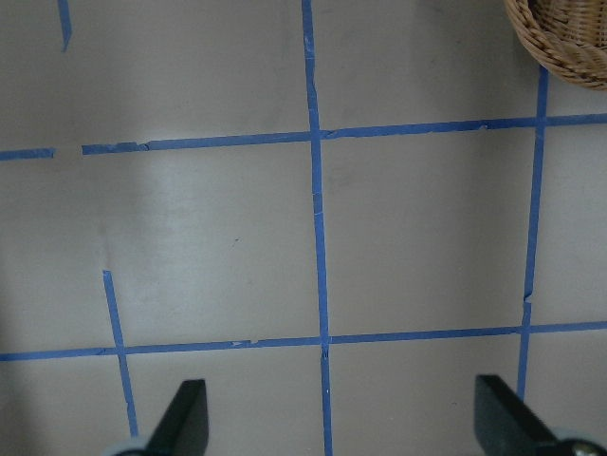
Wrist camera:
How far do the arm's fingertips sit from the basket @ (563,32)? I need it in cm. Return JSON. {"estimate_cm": 43.5}
